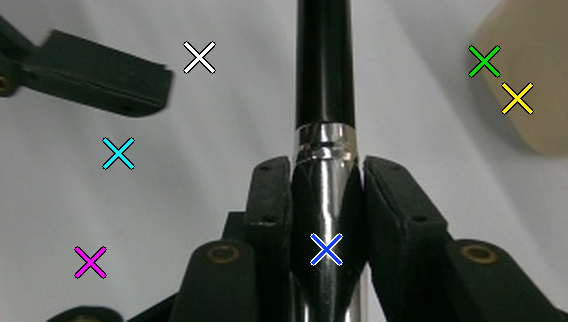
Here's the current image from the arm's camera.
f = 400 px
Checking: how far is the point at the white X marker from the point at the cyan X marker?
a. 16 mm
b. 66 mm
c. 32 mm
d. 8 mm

b

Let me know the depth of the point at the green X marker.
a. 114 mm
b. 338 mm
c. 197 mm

c

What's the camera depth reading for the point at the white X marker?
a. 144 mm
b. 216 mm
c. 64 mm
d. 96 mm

b

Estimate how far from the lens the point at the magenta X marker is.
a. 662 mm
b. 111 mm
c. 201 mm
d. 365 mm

c

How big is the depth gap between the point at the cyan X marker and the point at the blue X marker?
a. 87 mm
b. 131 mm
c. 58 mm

b

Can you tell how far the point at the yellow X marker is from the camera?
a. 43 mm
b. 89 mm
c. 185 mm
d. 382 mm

c

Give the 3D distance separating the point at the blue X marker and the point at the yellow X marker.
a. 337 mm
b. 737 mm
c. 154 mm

c

